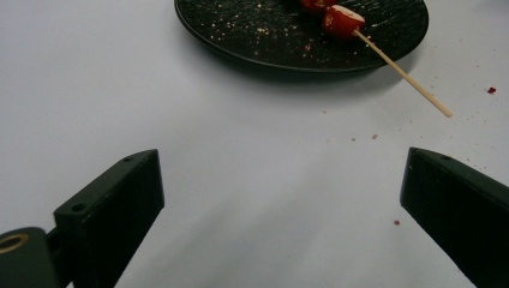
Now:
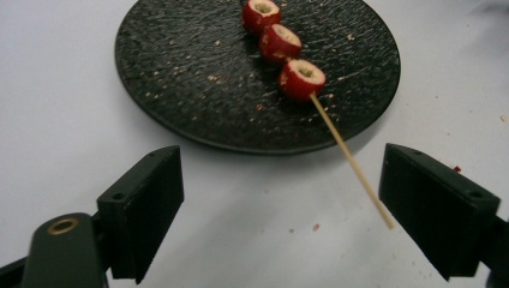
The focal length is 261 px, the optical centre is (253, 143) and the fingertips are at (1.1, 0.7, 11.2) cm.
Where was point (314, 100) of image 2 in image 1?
[359, 34]
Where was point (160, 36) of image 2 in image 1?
[209, 1]
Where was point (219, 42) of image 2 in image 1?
[260, 5]
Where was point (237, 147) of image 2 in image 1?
[298, 67]
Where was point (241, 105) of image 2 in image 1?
[292, 47]
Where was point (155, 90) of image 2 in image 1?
[216, 35]
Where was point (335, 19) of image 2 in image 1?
out of view
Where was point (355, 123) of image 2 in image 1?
[397, 51]
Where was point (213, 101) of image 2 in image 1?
[267, 44]
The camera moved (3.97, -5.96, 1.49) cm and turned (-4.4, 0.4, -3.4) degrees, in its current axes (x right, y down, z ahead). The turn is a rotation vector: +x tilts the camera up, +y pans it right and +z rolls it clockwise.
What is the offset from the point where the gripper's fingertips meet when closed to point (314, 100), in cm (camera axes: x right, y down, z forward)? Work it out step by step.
Same point in image 1: (359, 34)
Lens distortion: small
Corrected for the turn = (359, 34) rotated by (4.4, -0.4, 3.4) degrees = (368, 17)
Disparity in y = 17 - 100 = -83 px
Pixels from centre = 17 - 143 = -126 px
Depth = (focal length * move down - pixels from centre * move ahead) / disparity = (261 * (-5.96) - (-126) * 1.49) / (-83) = (-1555.56 - (-187.74)) / (-83) = -1367.82 / (-83) = 16.5 cm
Right of the camera = (x - centre x) * depth / focal length = (314 - 253) * 16.5 / 261 = 3.9 cm
Down from the camera = (y - centre y) * depth / focal length = (100 - 143) * 16.5 / 261 = -2.7 cm
Offset = (right, down, depth) - fingertips = (3.9, -2.7, 16.5) - (1.1, 0.7, 11.2) = (2.8, -3.4, 5.3) cm
Between the fingers? no
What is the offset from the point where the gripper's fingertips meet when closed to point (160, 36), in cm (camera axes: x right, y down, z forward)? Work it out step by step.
Same point in image 1: (209, 1)
Lens distortion: small
Corrected for the turn = (209, 1) rotated by (4.4, -0.4, 3.4) degrees = (215, -29)
Disparity in y = -29 - 36 = -65 px
Pixels from centre = -29 - 143 = -172 px
Depth = (focal length * move down - pixels from centre * move ahead) / disparity = (261 * (-5.96) - (-172) * 1.49) / (-65) = (-1555.56 - (-256.28)) / (-65) = -1299.28 / (-65) = 20.0 cm
Right of the camera = (x - centre x) * depth / focal length = (160 - 253) * 20.0 / 261 = -7.1 cm
Down from the camera = (y - centre y) * depth / focal length = (36 - 143) * 20.0 / 261 = -8.2 cm
Offset = (right, down, depth) - fingertips = (-7.1, -8.2, 20.0) - (1.1, 0.7, 11.2) = (-8.2, -8.9, 8.8) cm
Between the fingers? no
